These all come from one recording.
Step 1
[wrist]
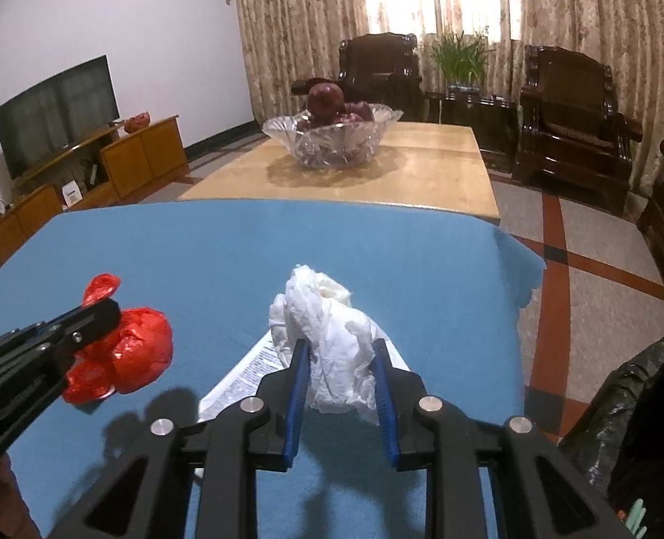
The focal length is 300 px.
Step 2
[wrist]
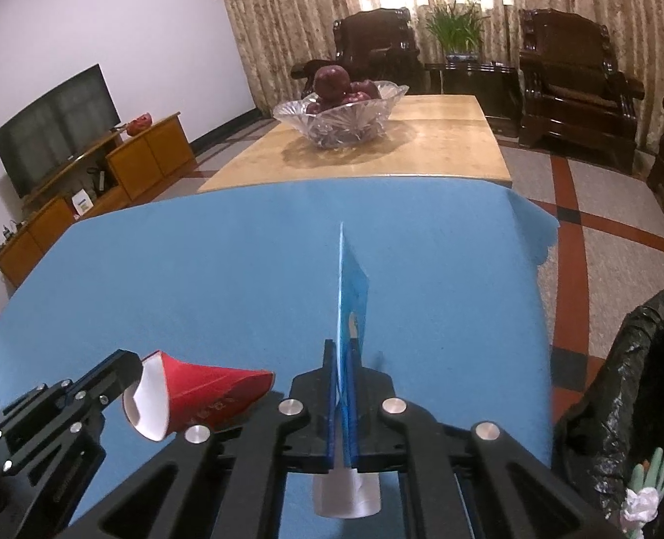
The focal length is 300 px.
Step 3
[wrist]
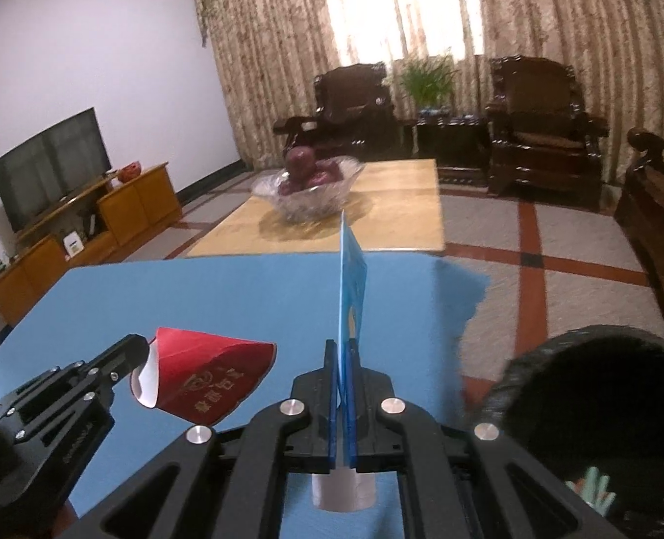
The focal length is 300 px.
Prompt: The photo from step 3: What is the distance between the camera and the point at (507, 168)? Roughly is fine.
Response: About 1577 millimetres

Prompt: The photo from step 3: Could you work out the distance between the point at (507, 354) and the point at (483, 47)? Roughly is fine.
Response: About 2392 millimetres

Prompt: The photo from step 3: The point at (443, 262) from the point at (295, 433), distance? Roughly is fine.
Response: About 424 millimetres

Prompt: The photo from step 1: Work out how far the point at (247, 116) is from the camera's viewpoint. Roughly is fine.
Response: About 3411 millimetres

